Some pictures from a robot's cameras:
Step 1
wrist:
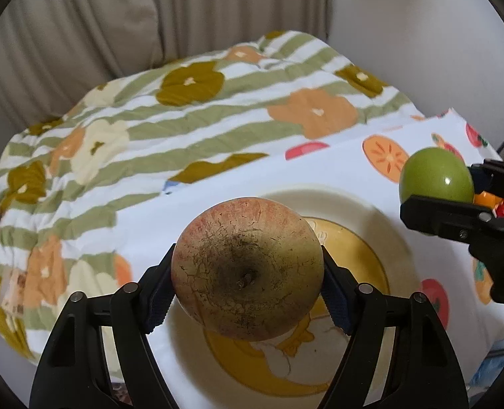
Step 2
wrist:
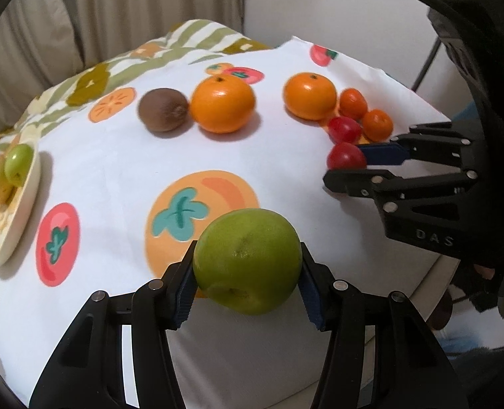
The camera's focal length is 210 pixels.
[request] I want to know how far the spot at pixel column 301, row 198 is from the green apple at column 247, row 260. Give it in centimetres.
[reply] Around 8.9 cm
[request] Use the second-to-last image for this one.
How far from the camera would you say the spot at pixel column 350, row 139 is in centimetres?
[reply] Around 24.7 cm
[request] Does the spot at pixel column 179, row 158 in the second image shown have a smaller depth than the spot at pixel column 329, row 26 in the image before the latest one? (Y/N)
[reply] Y
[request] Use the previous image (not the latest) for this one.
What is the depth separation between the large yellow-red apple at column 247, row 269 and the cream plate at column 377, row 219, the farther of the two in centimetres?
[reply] Around 8.0 cm
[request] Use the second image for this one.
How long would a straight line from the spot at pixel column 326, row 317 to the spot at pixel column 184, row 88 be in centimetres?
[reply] Around 27.5 cm
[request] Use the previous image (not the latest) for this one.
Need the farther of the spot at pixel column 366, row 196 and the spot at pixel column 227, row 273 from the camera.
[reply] The spot at pixel column 366, row 196
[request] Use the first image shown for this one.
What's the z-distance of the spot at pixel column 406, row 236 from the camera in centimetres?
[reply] Around 17.0 cm
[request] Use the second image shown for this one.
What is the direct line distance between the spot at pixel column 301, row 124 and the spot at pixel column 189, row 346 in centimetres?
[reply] Around 21.2 cm
